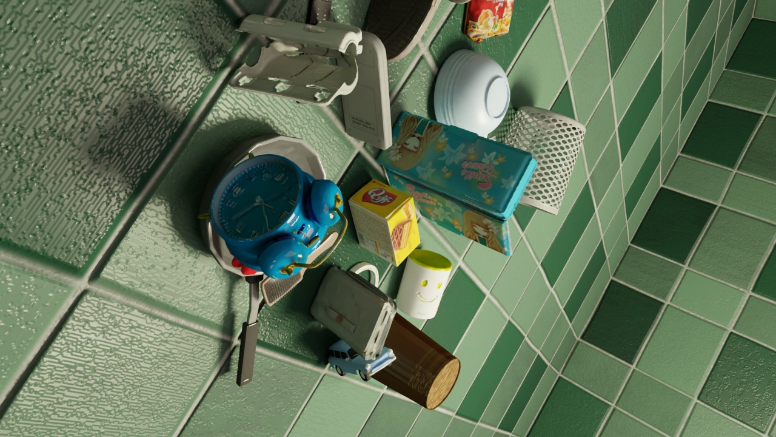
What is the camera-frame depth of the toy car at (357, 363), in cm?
90.8
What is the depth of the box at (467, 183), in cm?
81.2
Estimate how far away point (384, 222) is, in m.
0.82
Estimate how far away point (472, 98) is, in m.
0.87
